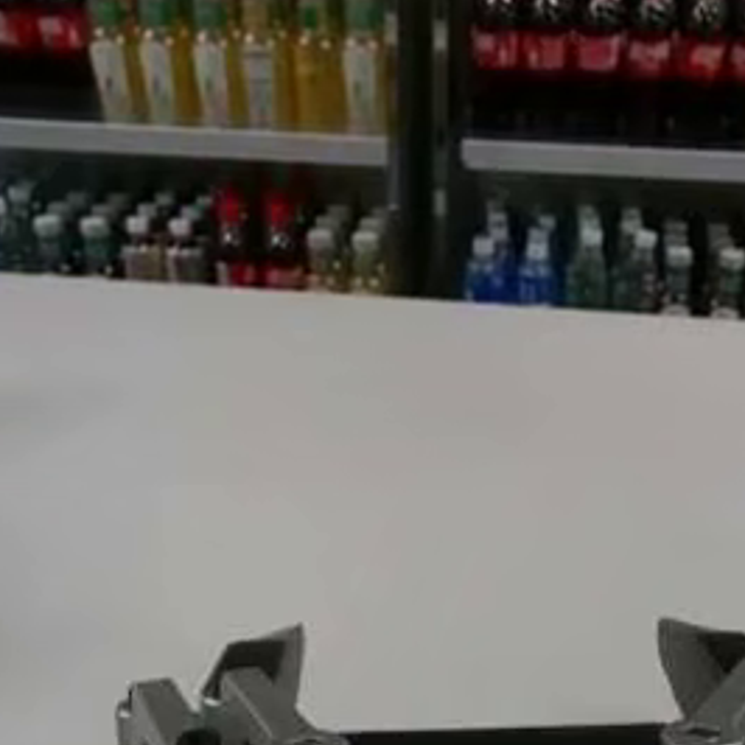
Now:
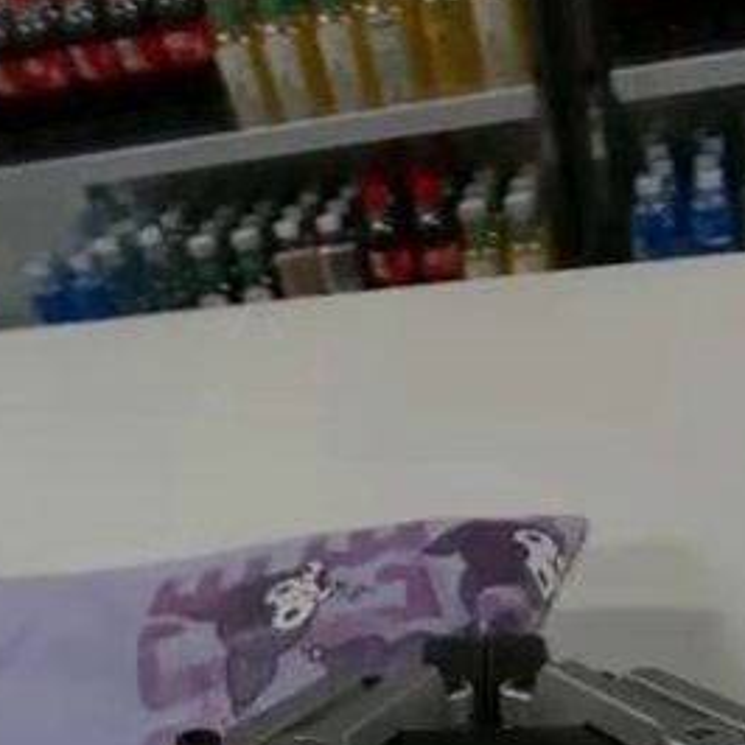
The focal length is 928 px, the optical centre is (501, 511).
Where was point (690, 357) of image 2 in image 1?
[426, 380]
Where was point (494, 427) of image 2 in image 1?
[253, 410]
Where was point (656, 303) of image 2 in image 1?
[415, 335]
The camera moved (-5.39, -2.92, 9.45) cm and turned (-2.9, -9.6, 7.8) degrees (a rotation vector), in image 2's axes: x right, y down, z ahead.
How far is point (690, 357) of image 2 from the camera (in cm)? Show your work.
Same point in image 1: (426, 380)
Lens distortion: small
Corrected for the turn = (426, 380) rotated by (2.9, 9.6, -7.8) degrees = (561, 333)
Shift in x = 561 - 690 = -129 px
Pixels from centre = 561 - 501 = 60 px
Depth = (focal length * move right - pixels from centre * move ahead) / shift = (928 * (-5.39) - 60 * 9.45) / (-129) = (-5001.92 - 567) / (-129) = -5568.92 / (-129) = 43.2 cm
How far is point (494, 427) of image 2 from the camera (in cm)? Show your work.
Same point in image 1: (253, 410)
Lens distortion: small
Corrected for the turn = (253, 410) rotated by (2.9, 9.6, -7.8) degrees = (398, 390)
Shift in x = 398 - 494 = -96 px
Pixels from centre = 398 - 501 = -103 px
Depth = (focal length * move right - pixels from centre * move ahead) / shift = (928 * (-5.39) - (-103) * 9.45) / (-96) = (-5001.92 - (-973.35)) / (-96) = -4028.57 / (-96) = 42.0 cm
